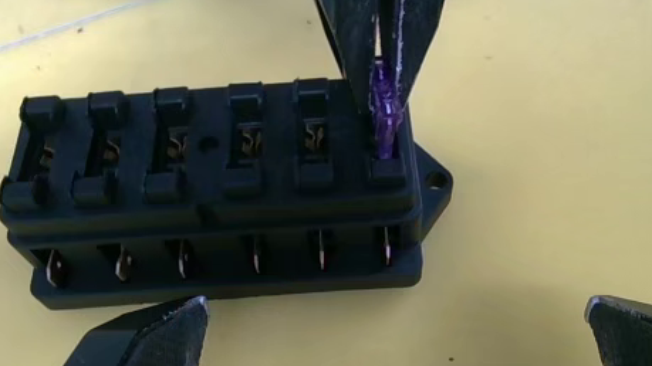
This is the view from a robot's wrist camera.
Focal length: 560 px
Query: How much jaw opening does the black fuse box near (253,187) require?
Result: approximately 1.9 inches
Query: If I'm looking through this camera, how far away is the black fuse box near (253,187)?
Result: approximately 4.4 inches
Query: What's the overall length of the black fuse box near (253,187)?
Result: approximately 3.8 inches
